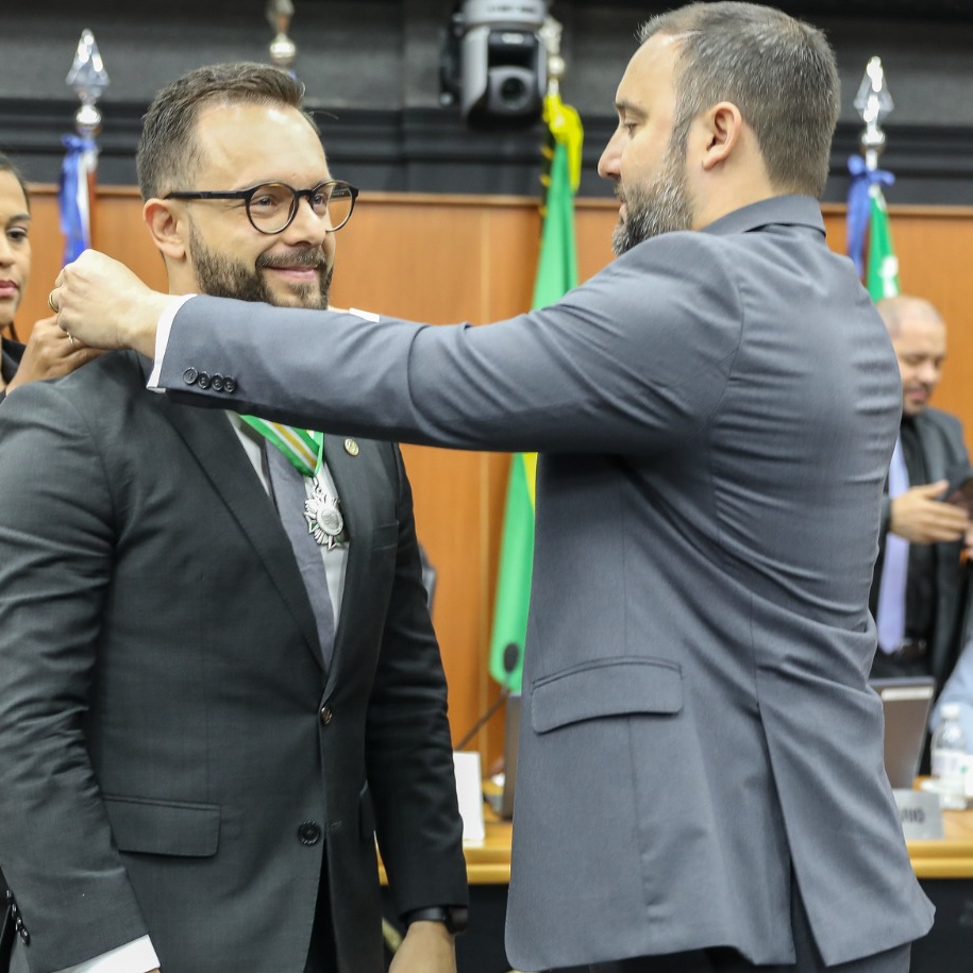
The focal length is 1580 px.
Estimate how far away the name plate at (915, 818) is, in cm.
266.4
